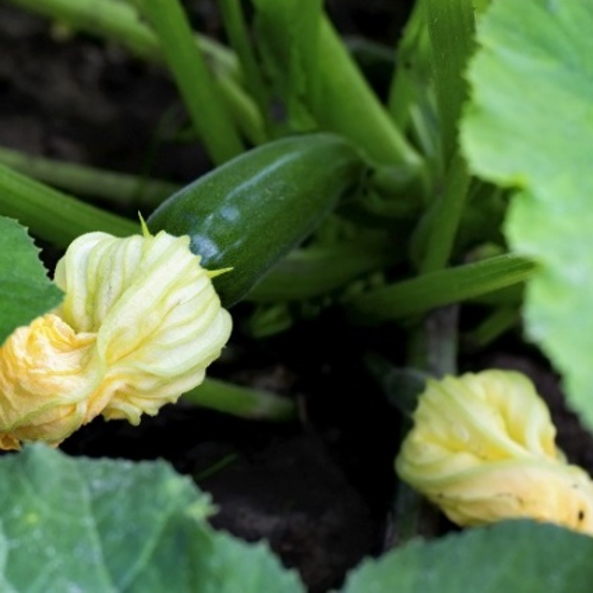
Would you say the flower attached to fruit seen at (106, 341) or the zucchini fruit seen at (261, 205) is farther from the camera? The zucchini fruit.
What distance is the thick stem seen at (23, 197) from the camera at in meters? ~0.732 m.
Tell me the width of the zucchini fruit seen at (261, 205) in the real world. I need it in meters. ~0.040 m.
